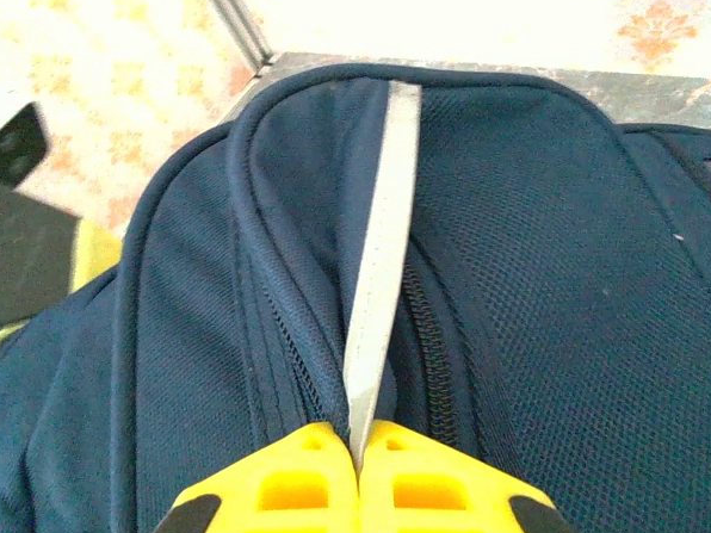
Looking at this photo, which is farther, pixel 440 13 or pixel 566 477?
pixel 440 13

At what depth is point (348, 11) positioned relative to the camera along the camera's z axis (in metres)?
0.591

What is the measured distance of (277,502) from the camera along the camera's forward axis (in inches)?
2.74

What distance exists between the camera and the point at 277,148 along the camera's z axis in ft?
0.393

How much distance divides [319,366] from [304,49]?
0.711 metres

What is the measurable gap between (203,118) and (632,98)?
0.600 m

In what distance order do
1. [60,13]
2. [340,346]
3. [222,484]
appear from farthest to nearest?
1. [60,13]
2. [340,346]
3. [222,484]

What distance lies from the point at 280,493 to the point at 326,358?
0.97 inches

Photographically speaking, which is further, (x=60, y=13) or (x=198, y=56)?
(x=198, y=56)

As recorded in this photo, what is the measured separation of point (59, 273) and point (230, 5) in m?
0.656

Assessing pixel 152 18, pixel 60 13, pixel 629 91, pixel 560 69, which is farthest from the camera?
pixel 152 18

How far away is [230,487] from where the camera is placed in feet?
0.215

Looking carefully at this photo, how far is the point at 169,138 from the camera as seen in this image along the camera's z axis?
0.715 metres

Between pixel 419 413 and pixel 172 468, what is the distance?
0.056 metres

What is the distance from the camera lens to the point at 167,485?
0.102 m

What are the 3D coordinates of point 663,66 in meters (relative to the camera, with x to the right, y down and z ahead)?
(0.283, -0.184, 0.419)

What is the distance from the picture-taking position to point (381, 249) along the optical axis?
0.309 feet

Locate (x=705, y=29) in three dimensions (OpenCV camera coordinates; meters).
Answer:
(0.290, -0.196, 0.378)

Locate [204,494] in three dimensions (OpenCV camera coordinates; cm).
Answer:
(-2.1, 3.1, 6.4)

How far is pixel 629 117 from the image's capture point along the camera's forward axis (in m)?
0.408

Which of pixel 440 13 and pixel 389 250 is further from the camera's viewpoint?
pixel 440 13

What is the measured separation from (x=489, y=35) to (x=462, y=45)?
39 millimetres

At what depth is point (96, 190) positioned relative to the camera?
660 millimetres
